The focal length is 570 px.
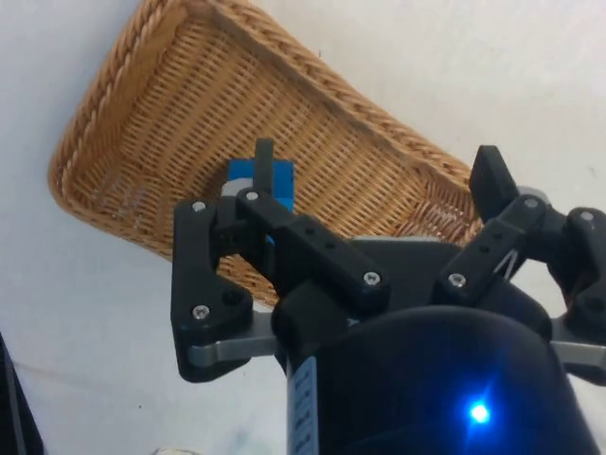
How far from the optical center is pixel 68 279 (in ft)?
1.774

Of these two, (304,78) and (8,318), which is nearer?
(304,78)

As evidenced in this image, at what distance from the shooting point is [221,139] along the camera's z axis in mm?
439

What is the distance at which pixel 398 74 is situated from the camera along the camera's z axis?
42.9cm

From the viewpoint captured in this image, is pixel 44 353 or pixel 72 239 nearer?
pixel 72 239

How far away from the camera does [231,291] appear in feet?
0.494

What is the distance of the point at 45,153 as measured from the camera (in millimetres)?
456

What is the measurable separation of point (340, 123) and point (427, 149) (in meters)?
0.071

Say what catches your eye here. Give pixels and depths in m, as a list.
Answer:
- oval wicker basket (104, 115): 0.375 m
- blue cube (281, 178): 0.424 m

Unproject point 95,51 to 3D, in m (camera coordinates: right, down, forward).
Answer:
(-0.147, -0.130, 0.407)

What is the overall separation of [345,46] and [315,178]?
0.105m

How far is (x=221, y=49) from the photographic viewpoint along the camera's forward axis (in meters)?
0.396

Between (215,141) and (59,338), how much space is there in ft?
0.966

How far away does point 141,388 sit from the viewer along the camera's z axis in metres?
0.646

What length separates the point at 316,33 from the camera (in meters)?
0.406

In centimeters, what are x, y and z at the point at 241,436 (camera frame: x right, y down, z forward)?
(-7.7, 24.4, 71.0)

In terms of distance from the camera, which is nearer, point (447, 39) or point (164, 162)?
point (447, 39)

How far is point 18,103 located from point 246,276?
0.701 ft
